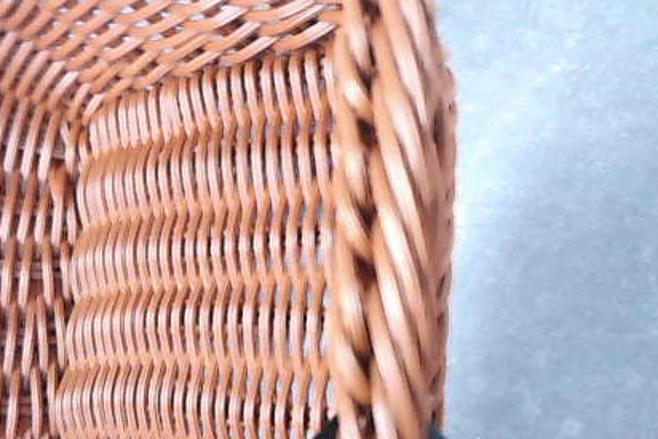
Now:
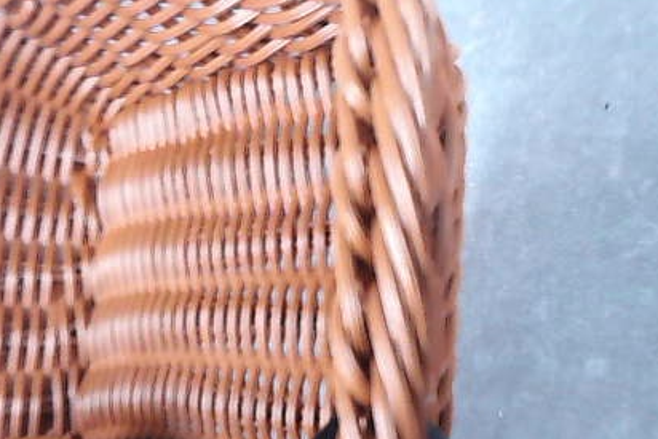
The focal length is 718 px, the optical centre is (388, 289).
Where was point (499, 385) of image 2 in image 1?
[482, 412]
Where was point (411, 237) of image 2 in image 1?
moved
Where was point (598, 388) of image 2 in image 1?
out of view
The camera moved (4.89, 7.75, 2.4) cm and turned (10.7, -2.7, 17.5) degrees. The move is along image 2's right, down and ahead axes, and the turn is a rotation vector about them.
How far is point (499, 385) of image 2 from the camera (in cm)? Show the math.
Same point in image 1: (482, 412)
Lens distortion: small
Corrected for the turn = (482, 412) rotated by (-10.7, 2.7, -17.5) degrees = (577, 514)
Parallax in y = 514 - 385 = 129 px
Pixels from centre = 514 - 289 = 225 px
Depth = (focal length * move down - pixels from centre * move ahead) / parallax = (718 * 7.75 - 225 * 2.4) / 129 = (5564.5 - 540) / 129 = 5024.5 / 129 = 38.9 cm
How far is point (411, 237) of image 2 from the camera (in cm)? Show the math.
Same point in image 1: it moved, so can't triangulate
Depth by eye ~ 9.8 cm
